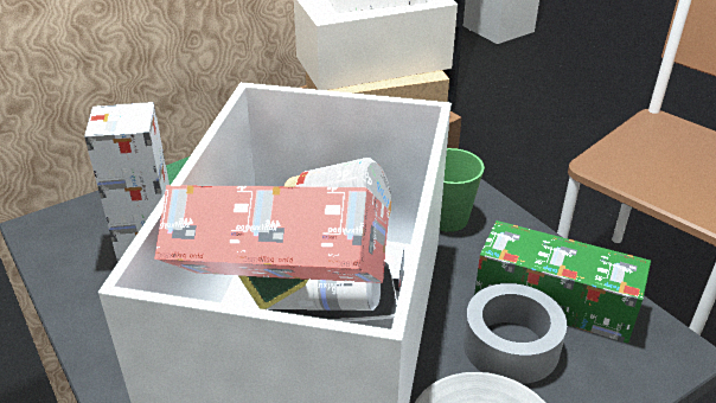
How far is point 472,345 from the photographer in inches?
32.77

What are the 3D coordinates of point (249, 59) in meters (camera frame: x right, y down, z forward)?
(-0.190, -0.248, 1.300)

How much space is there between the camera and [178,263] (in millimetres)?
686

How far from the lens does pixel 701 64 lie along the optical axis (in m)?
1.899

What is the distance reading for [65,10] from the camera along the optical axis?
1076mm

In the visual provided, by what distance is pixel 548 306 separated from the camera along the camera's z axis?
85.3cm

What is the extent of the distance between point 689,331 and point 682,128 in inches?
48.32

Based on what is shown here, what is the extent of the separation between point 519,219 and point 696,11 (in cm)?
111.0

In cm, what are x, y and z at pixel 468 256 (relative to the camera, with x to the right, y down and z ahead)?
(14.8, 7.4, 99.3)

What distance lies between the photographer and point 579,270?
86.5 cm

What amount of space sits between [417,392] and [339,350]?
0.789ft

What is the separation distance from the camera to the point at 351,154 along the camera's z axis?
3.083ft

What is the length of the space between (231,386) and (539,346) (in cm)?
34.1

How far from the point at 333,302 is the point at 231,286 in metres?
0.213

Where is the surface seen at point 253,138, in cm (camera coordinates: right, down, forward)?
(-13.6, -8.2, 95.5)

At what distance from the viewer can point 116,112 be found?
894 millimetres

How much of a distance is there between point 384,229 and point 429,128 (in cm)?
25.0

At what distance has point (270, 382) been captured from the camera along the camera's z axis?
0.648m
